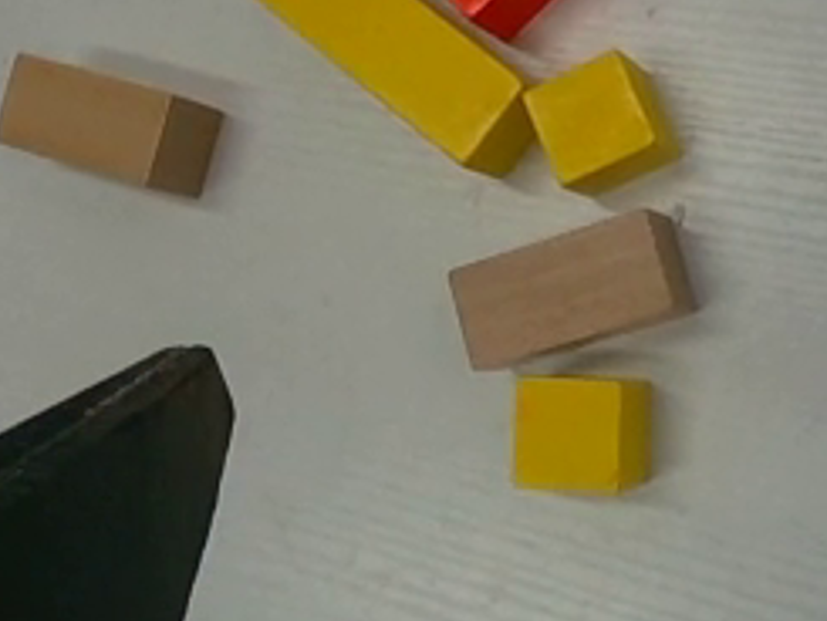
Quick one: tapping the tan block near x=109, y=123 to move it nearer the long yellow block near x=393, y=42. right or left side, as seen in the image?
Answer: left
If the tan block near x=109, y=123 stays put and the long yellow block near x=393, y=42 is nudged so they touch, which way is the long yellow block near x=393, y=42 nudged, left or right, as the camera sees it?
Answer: left
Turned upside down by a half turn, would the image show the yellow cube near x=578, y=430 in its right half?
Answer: no
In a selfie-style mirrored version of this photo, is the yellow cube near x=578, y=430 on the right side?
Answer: no
